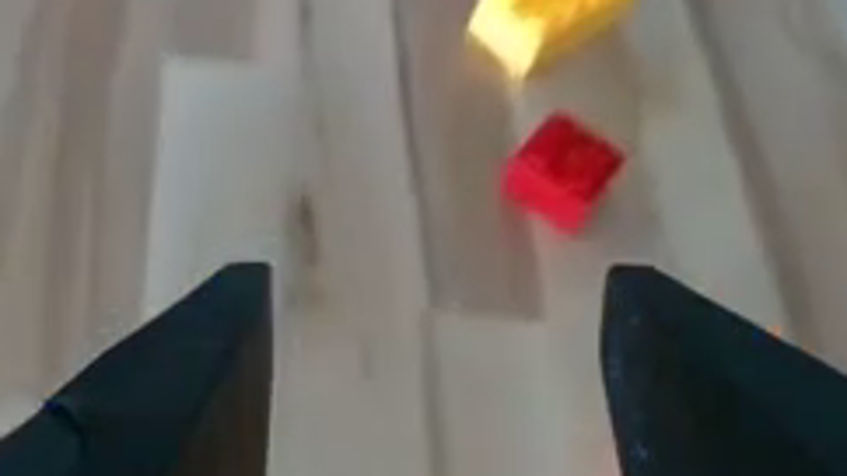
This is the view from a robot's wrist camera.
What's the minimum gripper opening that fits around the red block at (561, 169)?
3.1 centimeters
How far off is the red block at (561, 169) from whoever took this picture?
39.7 centimeters
